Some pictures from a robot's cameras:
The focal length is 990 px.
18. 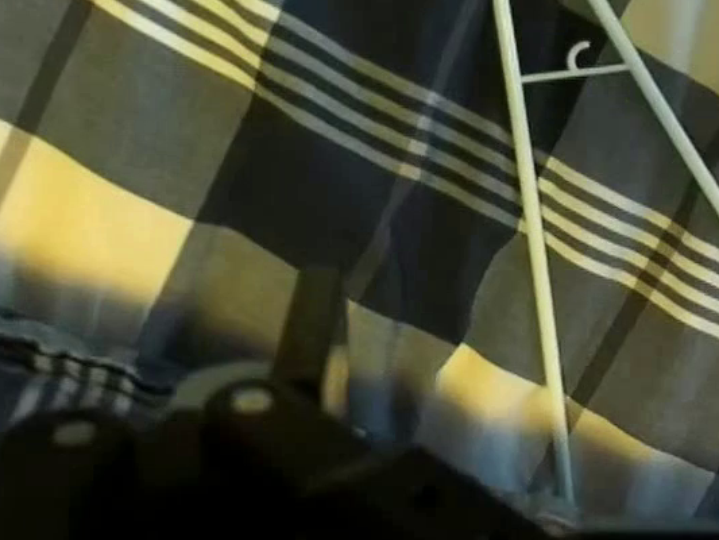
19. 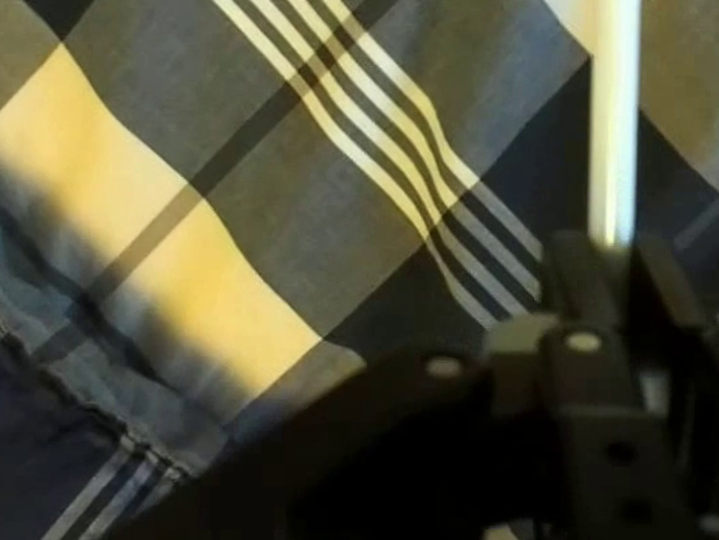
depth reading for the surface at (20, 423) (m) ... 0.36
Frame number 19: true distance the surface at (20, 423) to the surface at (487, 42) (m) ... 0.21
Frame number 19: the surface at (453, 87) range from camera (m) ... 0.36
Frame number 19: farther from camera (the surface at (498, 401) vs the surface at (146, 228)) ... surface at (146, 228)
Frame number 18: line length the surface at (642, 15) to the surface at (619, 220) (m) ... 0.09
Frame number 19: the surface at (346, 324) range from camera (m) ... 0.40
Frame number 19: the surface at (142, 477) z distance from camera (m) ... 0.37
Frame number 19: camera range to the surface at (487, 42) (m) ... 0.35
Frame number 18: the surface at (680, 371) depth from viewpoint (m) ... 0.46
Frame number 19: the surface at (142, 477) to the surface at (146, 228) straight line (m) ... 0.10
